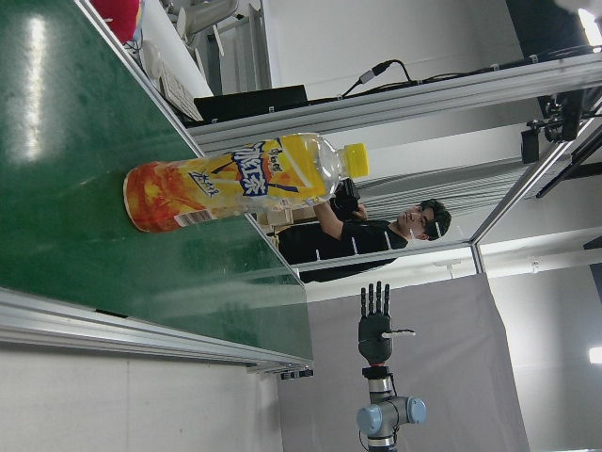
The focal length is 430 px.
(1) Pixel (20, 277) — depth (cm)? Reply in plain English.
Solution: About 26.0 cm from the camera.
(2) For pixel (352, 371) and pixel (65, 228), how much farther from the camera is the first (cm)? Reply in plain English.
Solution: 148.5 cm farther.
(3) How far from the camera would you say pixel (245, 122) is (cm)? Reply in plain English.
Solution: Roughly 80.9 cm.
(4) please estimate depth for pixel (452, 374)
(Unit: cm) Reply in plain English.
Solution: 172.1 cm from the camera.
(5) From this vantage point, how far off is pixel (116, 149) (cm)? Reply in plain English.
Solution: Pixel (116, 149) sits about 39.4 cm away.
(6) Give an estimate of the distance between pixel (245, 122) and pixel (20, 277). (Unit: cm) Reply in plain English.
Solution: I get 59.6 cm.
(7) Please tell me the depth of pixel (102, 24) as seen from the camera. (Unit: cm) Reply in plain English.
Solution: Approximately 40.8 cm.
